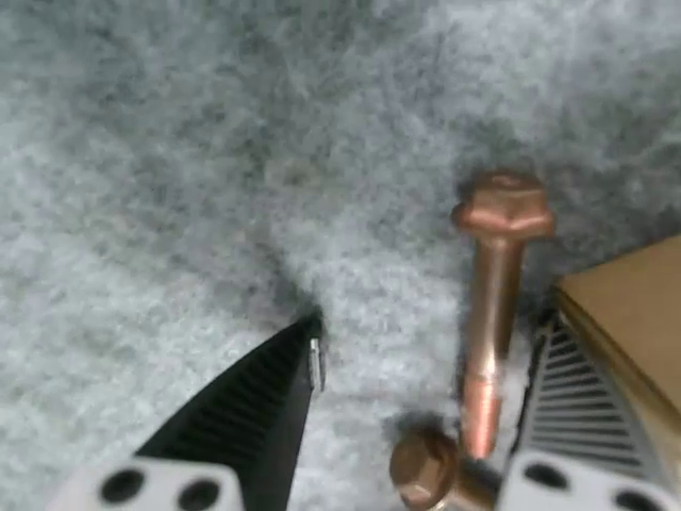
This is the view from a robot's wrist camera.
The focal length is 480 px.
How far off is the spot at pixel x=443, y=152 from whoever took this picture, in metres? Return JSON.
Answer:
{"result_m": 0.099}
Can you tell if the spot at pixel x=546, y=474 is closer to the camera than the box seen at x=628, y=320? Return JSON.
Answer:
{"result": true}
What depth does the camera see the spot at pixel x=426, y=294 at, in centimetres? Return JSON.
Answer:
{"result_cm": 11.0}
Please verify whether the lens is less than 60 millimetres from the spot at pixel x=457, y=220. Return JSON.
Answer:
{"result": false}
